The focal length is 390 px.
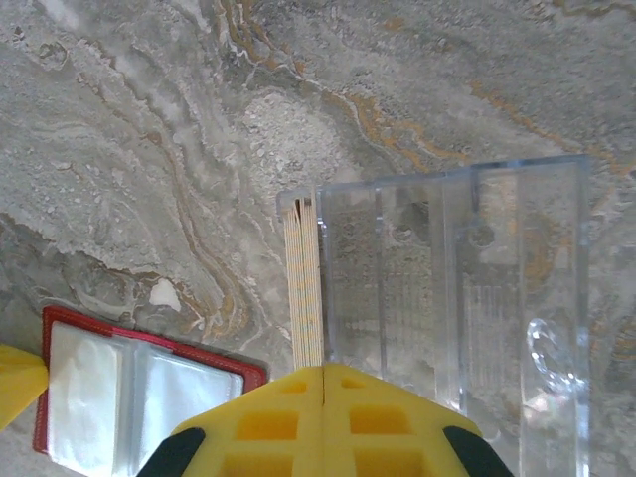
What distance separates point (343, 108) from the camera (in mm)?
189

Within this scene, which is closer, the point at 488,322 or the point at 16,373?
the point at 488,322

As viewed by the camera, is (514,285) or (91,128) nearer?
(514,285)

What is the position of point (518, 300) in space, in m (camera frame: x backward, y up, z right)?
(-0.175, -0.028, 0.090)

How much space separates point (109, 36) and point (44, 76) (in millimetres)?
53

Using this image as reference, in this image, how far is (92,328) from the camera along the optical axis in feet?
0.781

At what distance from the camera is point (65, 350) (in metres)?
0.240

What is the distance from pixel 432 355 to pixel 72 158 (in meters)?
0.237

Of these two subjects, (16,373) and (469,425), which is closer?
(469,425)

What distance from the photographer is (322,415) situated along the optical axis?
0.068 meters

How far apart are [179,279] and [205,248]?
1.01 inches

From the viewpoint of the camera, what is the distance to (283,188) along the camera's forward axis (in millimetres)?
201

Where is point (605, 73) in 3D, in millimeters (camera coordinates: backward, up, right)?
(-158, 68, 118)

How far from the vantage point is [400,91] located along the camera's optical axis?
181 millimetres

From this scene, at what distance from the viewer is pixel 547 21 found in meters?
0.162

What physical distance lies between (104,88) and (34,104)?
5.5 centimetres

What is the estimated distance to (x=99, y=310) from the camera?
0.798 feet
